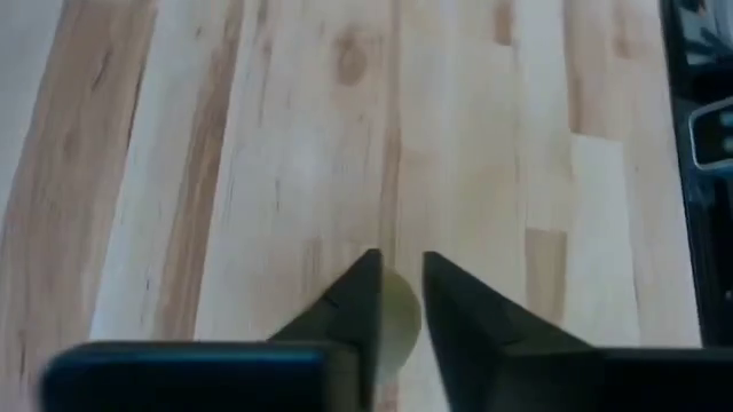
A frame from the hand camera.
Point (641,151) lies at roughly 26.6 centimetres from the camera.
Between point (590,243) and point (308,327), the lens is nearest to point (308,327).
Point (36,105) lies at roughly 17.8 centimetres from the camera.
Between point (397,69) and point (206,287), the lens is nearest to point (206,287).
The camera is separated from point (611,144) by 26.0 centimetres.
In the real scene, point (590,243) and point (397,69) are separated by 16.7 centimetres, point to point.
